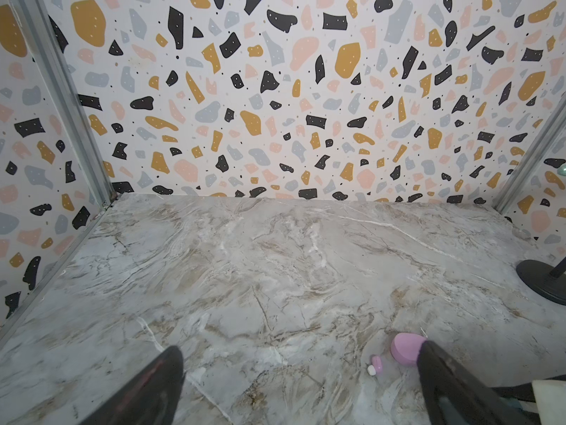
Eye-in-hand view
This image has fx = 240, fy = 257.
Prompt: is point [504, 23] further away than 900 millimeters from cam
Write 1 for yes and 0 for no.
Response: 0

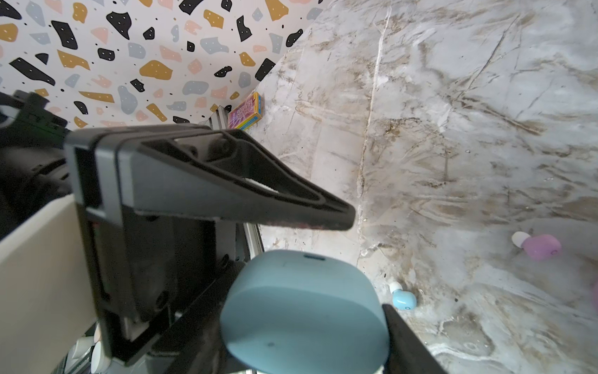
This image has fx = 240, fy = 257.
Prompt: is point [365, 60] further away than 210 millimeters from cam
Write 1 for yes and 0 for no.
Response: 1

